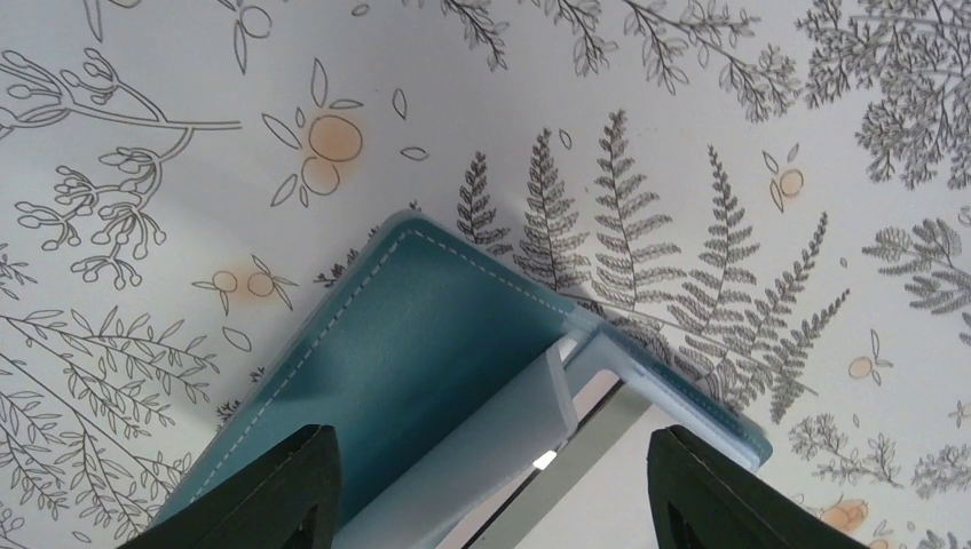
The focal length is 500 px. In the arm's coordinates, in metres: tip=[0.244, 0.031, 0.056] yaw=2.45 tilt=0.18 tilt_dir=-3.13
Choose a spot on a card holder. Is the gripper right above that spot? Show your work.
Card holder: pixel (401, 355)
Where the gripper would land: (497, 452)
Gap right in the picture ~ -0.018 m
Gap up in the picture ~ 0.014 m
Picture right, in the arm's axes = (cos(yaw), sin(yaw)) = (cos(2.45), sin(2.45)) = (-0.770, 0.638)
Picture up, in the arm's axes = (-sin(yaw), cos(yaw)) = (-0.638, -0.770)
Move = gap right * picture right + gap up * picture up = -0.018 * (-0.770, 0.638) + 0.014 * (-0.638, -0.770) = (0.005, -0.022) m
New position = tip + move = (0.244, 0.031) + (0.005, -0.022) = (0.249, 0.009) m
Length of the move = sqrt(0.005**2 + (-0.022)**2) = 0.023 m
Lined up (within 0.02 m)? 0.023 >= 0.02, so no
